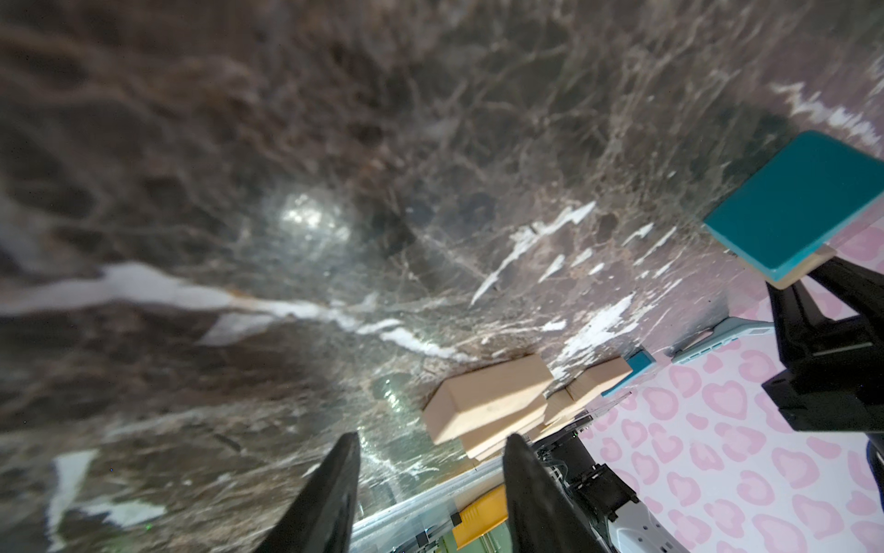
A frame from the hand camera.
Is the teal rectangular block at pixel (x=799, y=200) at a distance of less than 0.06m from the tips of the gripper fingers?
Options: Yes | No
No
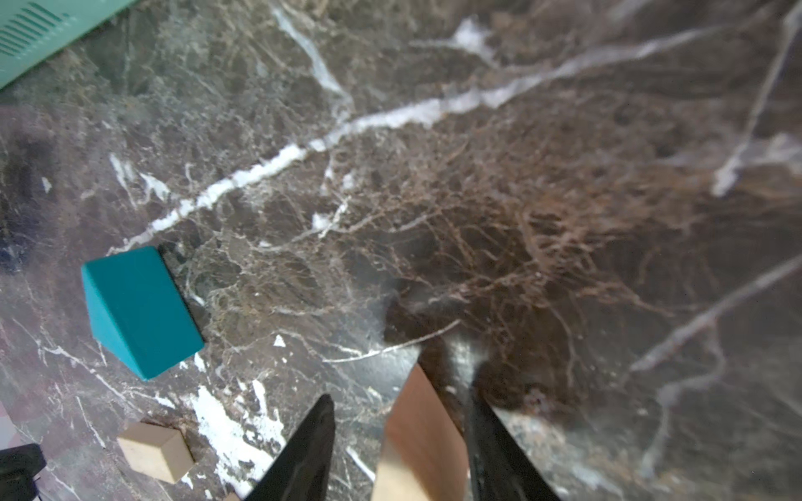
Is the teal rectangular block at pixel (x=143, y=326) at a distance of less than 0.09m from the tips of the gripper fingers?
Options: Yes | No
No
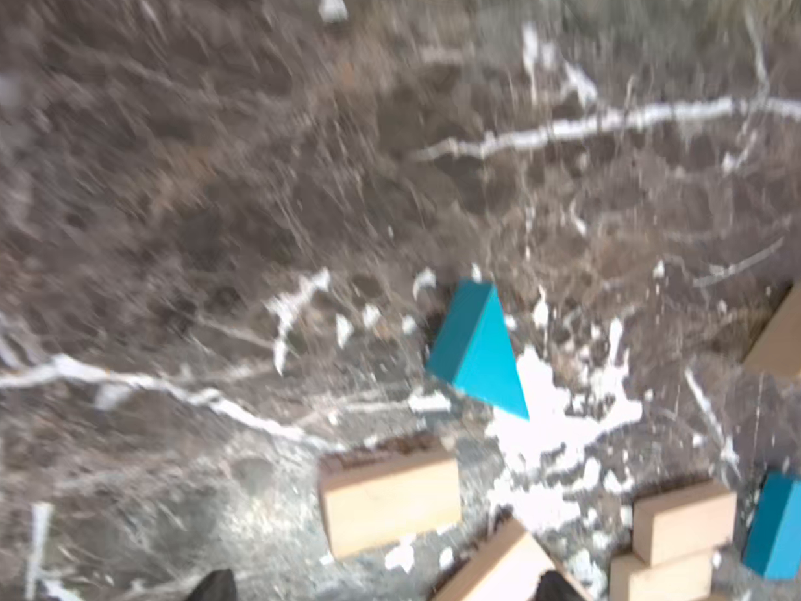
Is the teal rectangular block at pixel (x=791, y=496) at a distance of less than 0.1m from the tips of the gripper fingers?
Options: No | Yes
No
